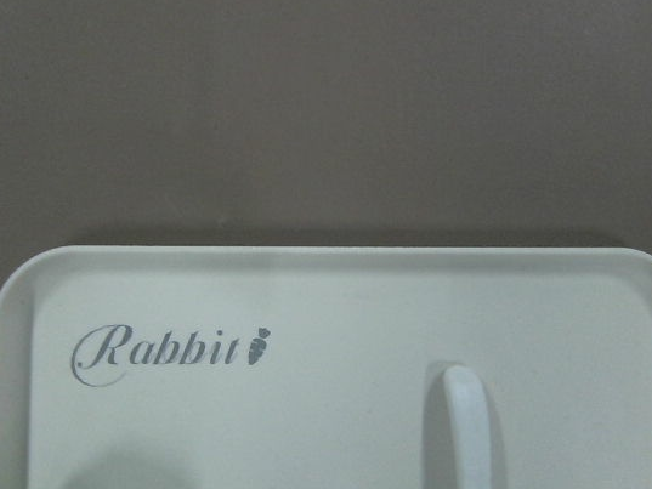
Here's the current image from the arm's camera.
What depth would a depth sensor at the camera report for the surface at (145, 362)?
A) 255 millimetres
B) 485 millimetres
A)
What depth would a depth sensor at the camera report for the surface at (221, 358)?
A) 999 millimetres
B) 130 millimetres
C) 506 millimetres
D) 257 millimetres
D)
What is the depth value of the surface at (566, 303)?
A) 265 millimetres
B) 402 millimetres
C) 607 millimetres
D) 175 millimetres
A)
